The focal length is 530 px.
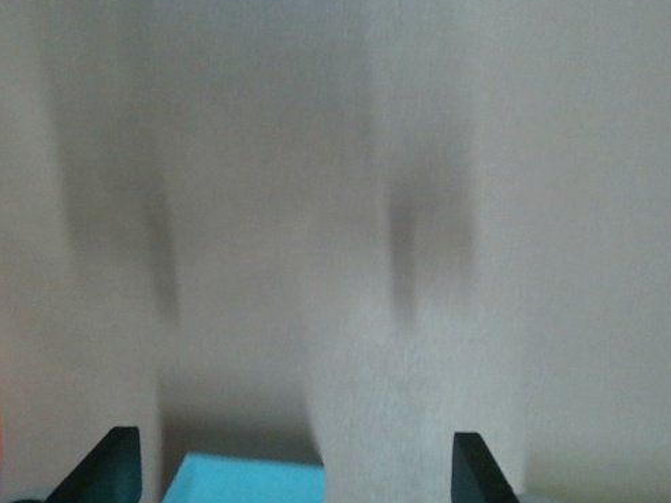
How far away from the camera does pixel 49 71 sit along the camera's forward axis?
0.202 m

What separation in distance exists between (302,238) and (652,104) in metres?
0.142

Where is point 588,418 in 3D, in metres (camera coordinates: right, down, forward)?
(0.106, 0.071, 0.221)

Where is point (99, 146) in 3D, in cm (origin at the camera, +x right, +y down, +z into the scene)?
(-9.3, -4.1, 20.7)

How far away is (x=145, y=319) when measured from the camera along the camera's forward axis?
218 mm

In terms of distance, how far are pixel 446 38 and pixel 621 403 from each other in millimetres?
164

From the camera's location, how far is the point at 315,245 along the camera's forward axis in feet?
0.694

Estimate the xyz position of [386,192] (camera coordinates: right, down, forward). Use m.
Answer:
(0.020, -0.023, 0.207)

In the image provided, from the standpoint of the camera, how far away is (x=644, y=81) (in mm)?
198

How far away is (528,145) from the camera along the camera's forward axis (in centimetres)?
20.3

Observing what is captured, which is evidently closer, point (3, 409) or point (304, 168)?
point (304, 168)

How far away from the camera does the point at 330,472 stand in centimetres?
22.8

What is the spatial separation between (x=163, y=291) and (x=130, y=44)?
0.097 metres

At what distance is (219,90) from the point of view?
0.202m

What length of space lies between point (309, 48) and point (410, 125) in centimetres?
4.8

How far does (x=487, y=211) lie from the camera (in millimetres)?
208

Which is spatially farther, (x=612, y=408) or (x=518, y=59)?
(x=612, y=408)

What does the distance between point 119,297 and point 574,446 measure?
0.201m

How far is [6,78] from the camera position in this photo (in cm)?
20.3

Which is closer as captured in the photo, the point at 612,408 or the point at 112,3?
the point at 112,3

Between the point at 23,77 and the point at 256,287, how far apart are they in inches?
4.77
